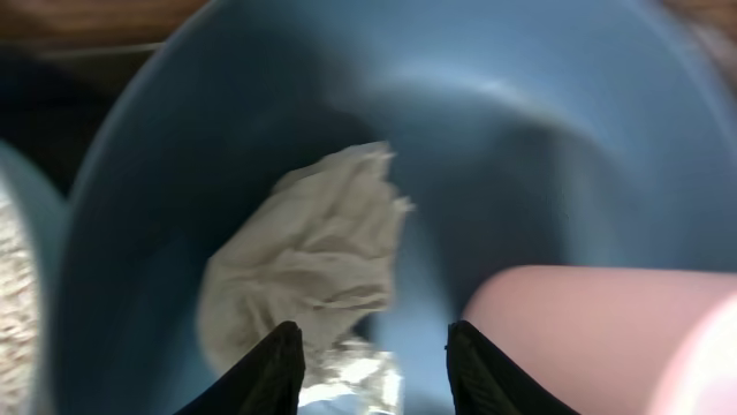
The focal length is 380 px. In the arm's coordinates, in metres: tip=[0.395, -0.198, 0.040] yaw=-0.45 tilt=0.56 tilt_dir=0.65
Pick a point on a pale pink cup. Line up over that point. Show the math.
Pale pink cup: at (620, 334)
Going straight down, the gripper lands at: (345, 314)
Offset right in the image: about 0.046 m
Offset up in the image: about 0.007 m (measured parallel to the ground, though from here the point appears below the landing spot)
Image right, in the arm's axes = (cos(yaw), sin(yaw)) = (cos(-0.45), sin(-0.45)) = (0.900, -0.435)
Image up, in the arm's axes = (-sin(yaw), cos(yaw)) = (0.435, 0.900)
Move = offset right * image right + offset up * image up = 0.046 * (0.900, -0.435) + 0.007 * (0.435, 0.900) = (0.044, -0.014) m
New position = tip + move = (0.395, -0.198) + (0.044, -0.014) = (0.439, -0.212) m
Distance to move = sqrt(0.044^2 + (-0.014)^2) = 0.046 m
Lined up to begin with (within 0.02 m)? 0.046 >= 0.02, so no
